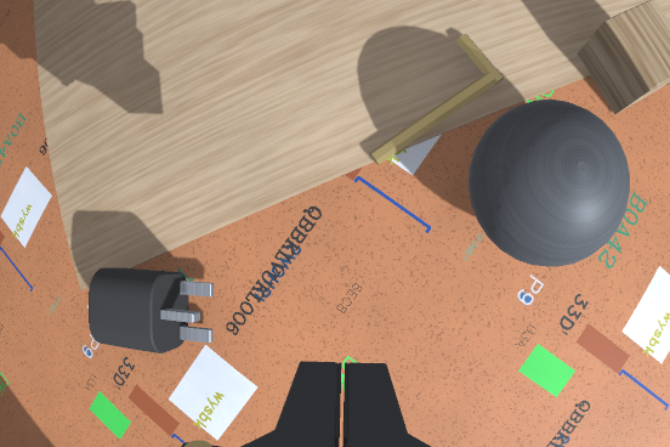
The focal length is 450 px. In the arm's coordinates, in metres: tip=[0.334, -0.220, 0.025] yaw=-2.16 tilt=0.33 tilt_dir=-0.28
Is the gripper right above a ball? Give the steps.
Ball: at (549, 182)
Where the gripper would land: (368, 325)
Error right in the picture ≈ 0.062 m
Error up in the picture ≈ 0.056 m
Picture right, in the arm's axes = (cos(yaw), sin(yaw)) = (cos(-2.16), sin(-2.16)) = (-0.556, -0.831)
Picture up, in the arm's axes = (-sin(yaw), cos(yaw)) = (0.831, -0.556)
Move = error right * picture right + error up * picture up = 0.062 * (-0.556, -0.831) + 0.056 * (0.831, -0.556) = (0.012, -0.083) m
Goal = tip + move = (0.334, -0.220) + (0.012, -0.083) = (0.346, -0.303) m
Distance to move = sqrt(0.012^2 + (-0.083)^2) = 0.084 m
Lined up (within 0.02 m)? 0.084 >= 0.02, so no
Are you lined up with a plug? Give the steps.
Plug: at (145, 309)
Where the gripper would land: (368, 325)
Error right in the picture ≈ -0.092 m
Error up in the picture ≈ 0.006 m
Picture right, in the arm's axes = (cos(yaw), sin(yaw)) = (cos(-2.16), sin(-2.16)) = (-0.556, -0.831)
Picture up, in the arm's axes = (-sin(yaw), cos(yaw)) = (0.831, -0.556)
Move = error right * picture right + error up * picture up = -0.092 * (-0.556, -0.831) + 0.006 * (0.831, -0.556) = (0.056, 0.073) m
Goal = tip + move = (0.334, -0.220) + (0.056, 0.073) = (0.390, -0.147) m
Distance to move = sqrt(0.056^2 + 0.073^2) = 0.092 m
Lined up (within 0.02 m)? 0.092 >= 0.02, so no
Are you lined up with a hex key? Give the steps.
Hex key: at (446, 106)
Where the gripper would land: (368, 325)
Error right in the picture ≈ 0.035 m
Error up in the picture ≈ 0.102 m
Picture right, in the arm's axes = (cos(yaw), sin(yaw)) = (cos(-2.16), sin(-2.16)) = (-0.556, -0.831)
Picture up, in the arm's axes = (-sin(yaw), cos(yaw)) = (0.831, -0.556)
Move = error right * picture right + error up * picture up = 0.035 * (-0.556, -0.831) + 0.102 * (0.831, -0.556) = (0.065, -0.086) m
Goal = tip + move = (0.334, -0.220) + (0.065, -0.086) = (0.399, -0.306) m
Distance to move = sqrt(0.065^2 + (-0.086)^2) = 0.108 m
Lined up (within 0.02 m)? 0.108 >= 0.02, so no
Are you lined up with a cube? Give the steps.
Cube: at (635, 55)
Where the gripper would land: (368, 325)
Error right in the picture ≈ 0.122 m
Error up in the picture ≈ 0.120 m
Picture right, in the arm's axes = (cos(yaw), sin(yaw)) = (cos(-2.16), sin(-2.16)) = (-0.556, -0.831)
Picture up, in the arm's axes = (-sin(yaw), cos(yaw)) = (0.831, -0.556)
Move = error right * picture right + error up * picture up = 0.122 * (-0.556, -0.831) + 0.120 * (0.831, -0.556) = (0.032, -0.168) m
Goal = tip + move = (0.334, -0.220) + (0.032, -0.168) = (0.366, -0.388) m
Distance to move = sqrt(0.032^2 + (-0.168)^2) = 0.171 m
Lined up (within 0.02 m)? 0.171 >= 0.02, so no
